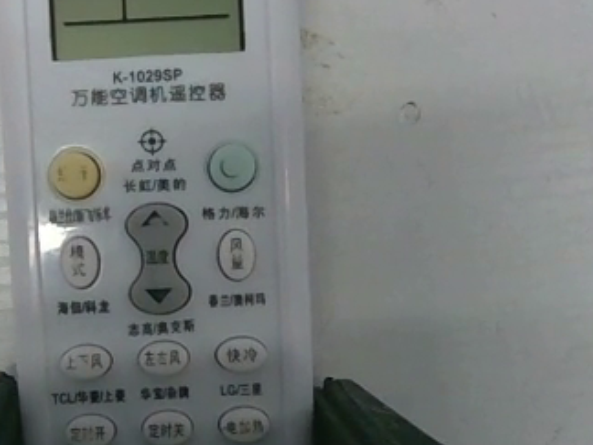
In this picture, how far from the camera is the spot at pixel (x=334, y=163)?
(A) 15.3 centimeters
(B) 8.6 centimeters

(A)

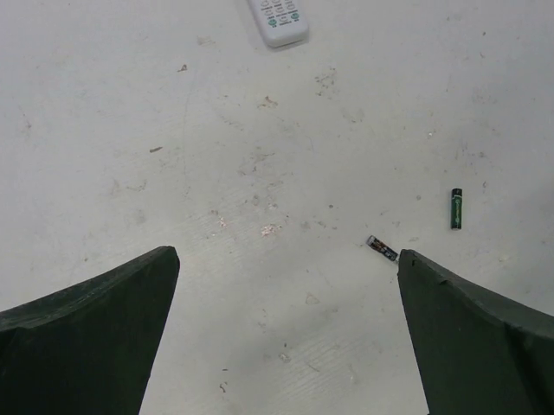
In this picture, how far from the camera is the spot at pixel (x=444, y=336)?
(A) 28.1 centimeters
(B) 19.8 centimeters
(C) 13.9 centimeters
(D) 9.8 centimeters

(D)

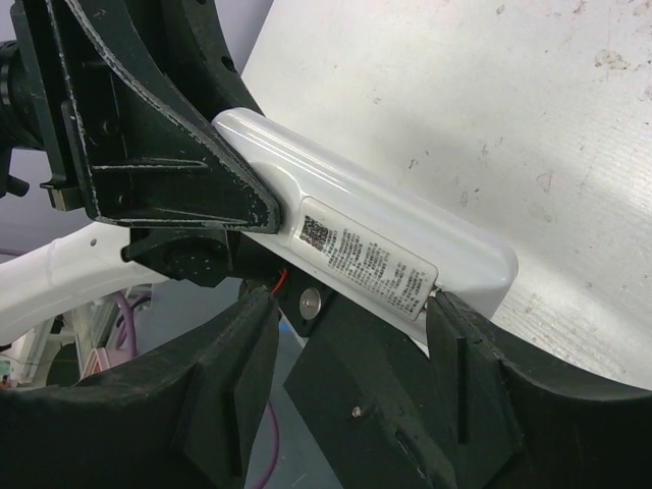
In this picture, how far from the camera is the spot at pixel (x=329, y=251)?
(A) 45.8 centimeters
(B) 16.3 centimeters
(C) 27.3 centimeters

(B)

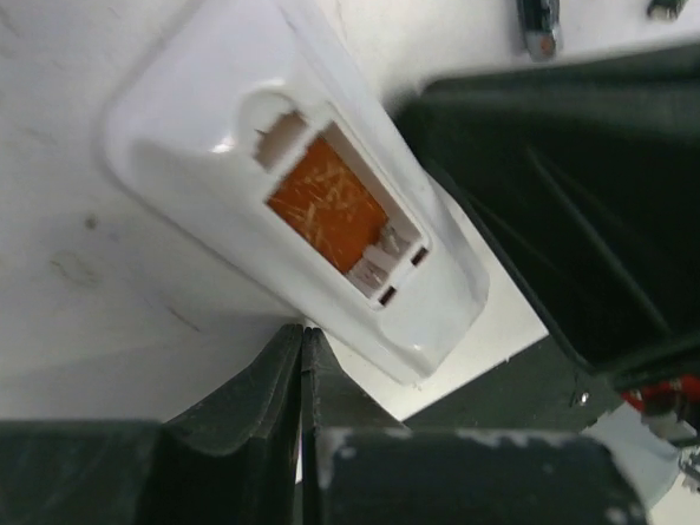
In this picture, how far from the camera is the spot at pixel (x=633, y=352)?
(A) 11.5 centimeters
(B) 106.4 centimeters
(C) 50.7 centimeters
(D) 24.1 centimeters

(A)

